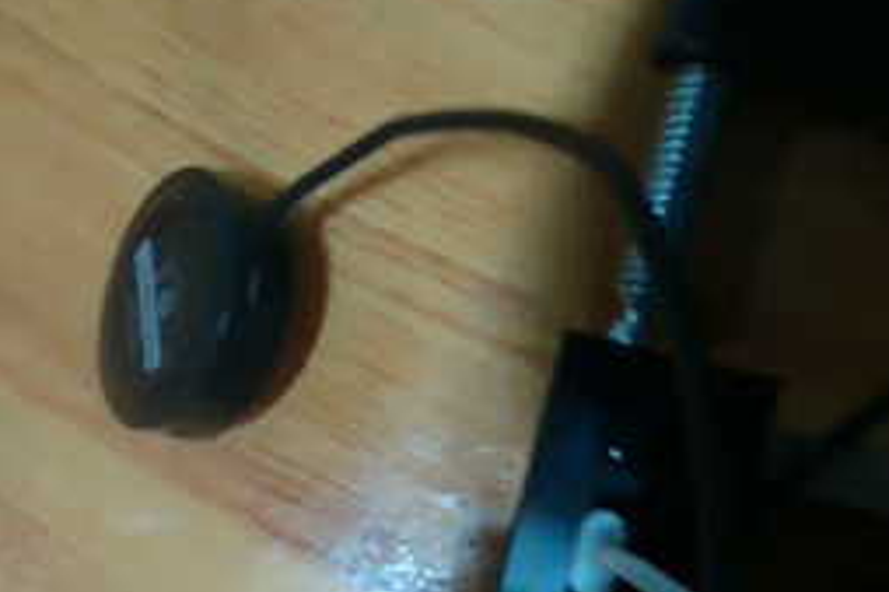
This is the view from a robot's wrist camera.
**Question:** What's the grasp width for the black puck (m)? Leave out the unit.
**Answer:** 0.043

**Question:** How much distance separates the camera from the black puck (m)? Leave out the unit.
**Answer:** 0.353

